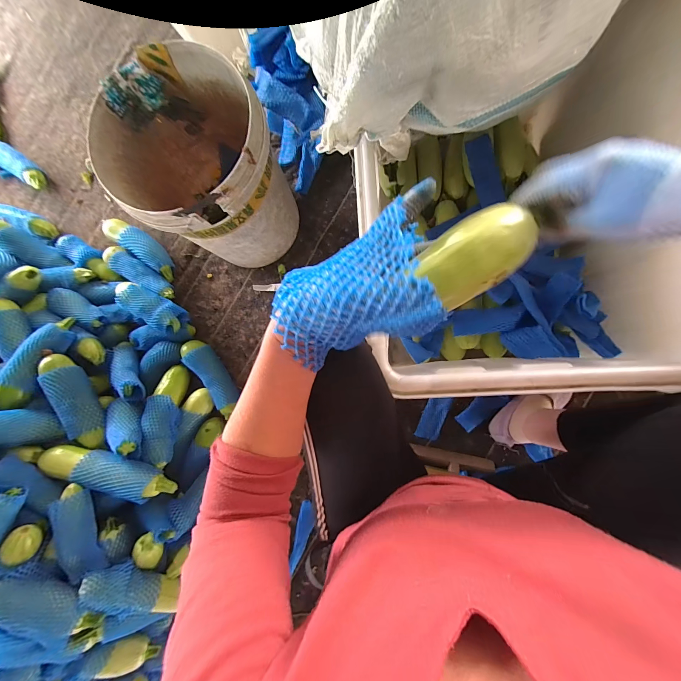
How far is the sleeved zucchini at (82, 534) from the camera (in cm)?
61.3
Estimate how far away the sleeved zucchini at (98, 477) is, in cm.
65.2
